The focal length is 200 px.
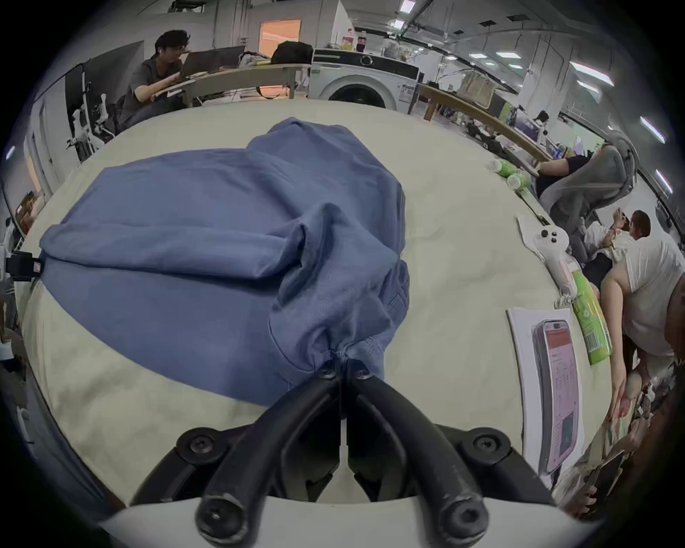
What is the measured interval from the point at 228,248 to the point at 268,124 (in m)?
0.37

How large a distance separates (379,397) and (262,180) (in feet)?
0.65

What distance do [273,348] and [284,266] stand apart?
5.0cm

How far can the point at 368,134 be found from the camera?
0.34m

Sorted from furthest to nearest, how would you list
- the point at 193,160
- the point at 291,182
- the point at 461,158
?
the point at 461,158 > the point at 193,160 > the point at 291,182

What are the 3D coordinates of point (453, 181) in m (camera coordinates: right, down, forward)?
(0.182, -0.151, 0.278)

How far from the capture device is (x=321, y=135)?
23.2 cm

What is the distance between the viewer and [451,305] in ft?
0.47

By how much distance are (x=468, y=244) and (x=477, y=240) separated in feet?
0.07

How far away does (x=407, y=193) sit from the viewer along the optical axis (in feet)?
0.73

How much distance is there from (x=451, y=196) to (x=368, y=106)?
70.6 cm

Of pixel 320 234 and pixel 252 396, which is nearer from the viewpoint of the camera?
pixel 252 396

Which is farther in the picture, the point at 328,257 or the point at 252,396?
the point at 328,257

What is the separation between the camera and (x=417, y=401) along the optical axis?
101 millimetres

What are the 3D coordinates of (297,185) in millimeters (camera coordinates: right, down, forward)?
(-42, -83, 174)

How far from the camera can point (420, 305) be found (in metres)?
0.14

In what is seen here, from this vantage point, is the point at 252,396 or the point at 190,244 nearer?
the point at 252,396

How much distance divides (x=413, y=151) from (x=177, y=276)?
1.328 feet

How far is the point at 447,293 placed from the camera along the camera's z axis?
149 millimetres

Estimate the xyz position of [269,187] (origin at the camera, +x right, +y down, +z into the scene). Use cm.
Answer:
(-6.8, -8.1, 17.1)

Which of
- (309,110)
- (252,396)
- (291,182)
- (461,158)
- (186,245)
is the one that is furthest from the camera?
(309,110)

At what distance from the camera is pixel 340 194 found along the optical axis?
182mm

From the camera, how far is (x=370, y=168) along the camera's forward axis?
0.21 meters
